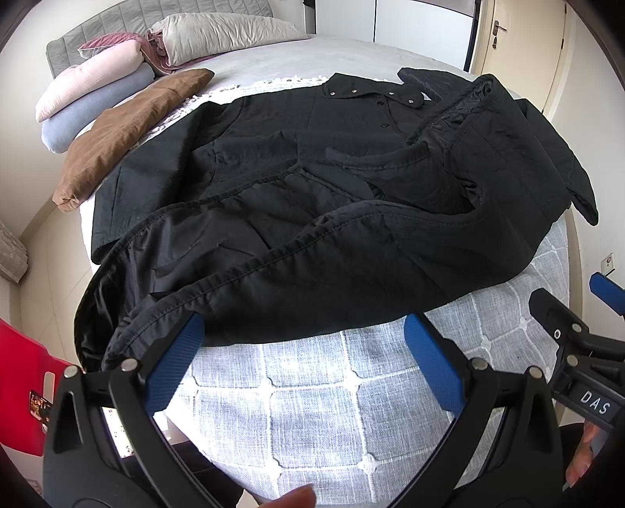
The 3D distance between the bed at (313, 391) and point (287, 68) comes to 97.2 centimeters.
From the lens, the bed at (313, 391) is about 18.1 centimeters away.
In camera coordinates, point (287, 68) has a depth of 72.2 centimeters.
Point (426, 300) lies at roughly 18.2 centimeters from the camera.
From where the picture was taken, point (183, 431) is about 15.5 centimeters away.
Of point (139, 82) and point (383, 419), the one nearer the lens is point (383, 419).
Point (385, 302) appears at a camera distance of 17.6 centimeters.
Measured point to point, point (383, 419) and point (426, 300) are 11.0 centimeters apart.
